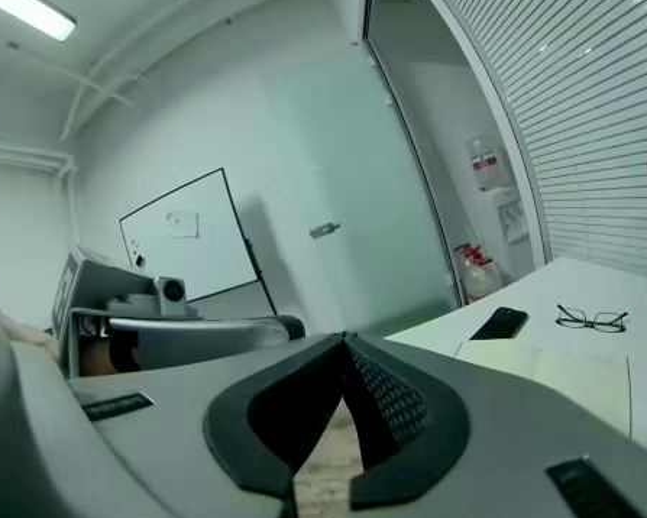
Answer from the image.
Q: What's the distance from my viewpoint to the wall-mounted whiteboard located at column 180, row 233? Reply in plain English.
A: I'd say 5.2 ft.
Q: Is the camera more than 10 ft away from the point at column 184, row 100? Return a boolean.
A: False
Q: Less than 2.1 ft between the lens and the point at column 212, row 259? Return a boolean.
A: False
Q: Tell me how far into the scene the point at column 298, row 197 sits, measured from the camera. Reply in plain English.
A: About 4.9 ft.
Q: Check: the point at column 527, row 220 nearer than 1 ft to camera? Return a boolean.
A: False
Q: How far does the camera sit from the point at column 243, row 47? Reply in plain English.
A: It's roughly 4.8 ft from the lens.
